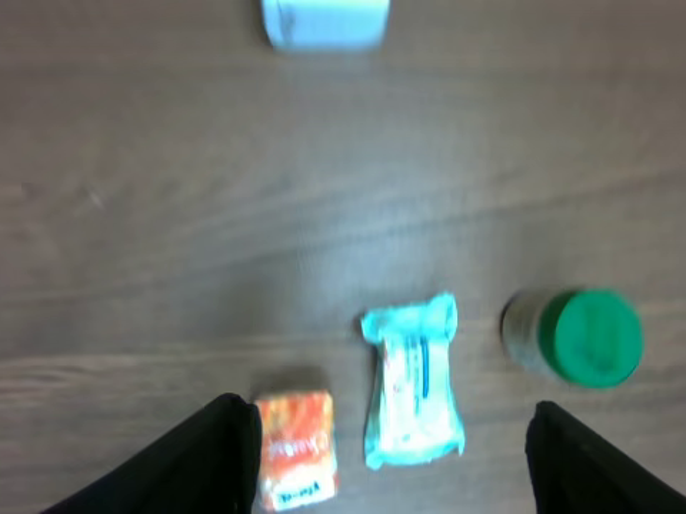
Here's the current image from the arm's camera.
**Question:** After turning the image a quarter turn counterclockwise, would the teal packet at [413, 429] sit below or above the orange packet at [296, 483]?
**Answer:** above

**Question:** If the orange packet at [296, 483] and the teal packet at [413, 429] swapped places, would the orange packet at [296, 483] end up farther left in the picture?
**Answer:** no

